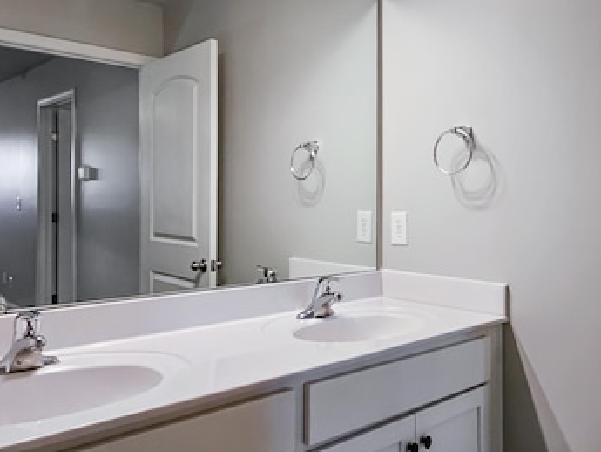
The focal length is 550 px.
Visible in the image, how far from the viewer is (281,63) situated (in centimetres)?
188

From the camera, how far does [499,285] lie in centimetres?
163

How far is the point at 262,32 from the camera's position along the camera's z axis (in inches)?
72.0

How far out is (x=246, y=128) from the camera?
1812 millimetres

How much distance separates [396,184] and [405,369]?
0.78 meters

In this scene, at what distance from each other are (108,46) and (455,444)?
1424 mm

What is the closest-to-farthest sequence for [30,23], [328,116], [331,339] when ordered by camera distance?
[30,23] → [331,339] → [328,116]

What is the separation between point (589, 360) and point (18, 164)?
1553mm

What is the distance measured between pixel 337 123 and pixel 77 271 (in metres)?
0.99

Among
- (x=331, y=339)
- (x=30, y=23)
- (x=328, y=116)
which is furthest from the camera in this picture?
(x=328, y=116)

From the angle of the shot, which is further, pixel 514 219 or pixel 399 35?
pixel 399 35

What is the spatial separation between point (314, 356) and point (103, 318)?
55 centimetres

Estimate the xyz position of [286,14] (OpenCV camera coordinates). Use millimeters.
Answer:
(-45, -717, 1849)

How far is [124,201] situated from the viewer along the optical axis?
1579mm

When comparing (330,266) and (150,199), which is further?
(330,266)

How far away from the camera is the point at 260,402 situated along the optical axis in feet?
3.57

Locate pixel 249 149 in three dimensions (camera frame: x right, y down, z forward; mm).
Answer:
(-162, -253, 1815)

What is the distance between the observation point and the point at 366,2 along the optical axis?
78.4 inches

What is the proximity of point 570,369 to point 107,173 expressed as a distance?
1.39 metres

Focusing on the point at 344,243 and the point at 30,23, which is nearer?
the point at 30,23

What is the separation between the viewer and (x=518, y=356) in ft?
5.29

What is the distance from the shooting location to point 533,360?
1.57 metres

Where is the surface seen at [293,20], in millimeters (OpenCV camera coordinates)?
(-21, -709, 1872)
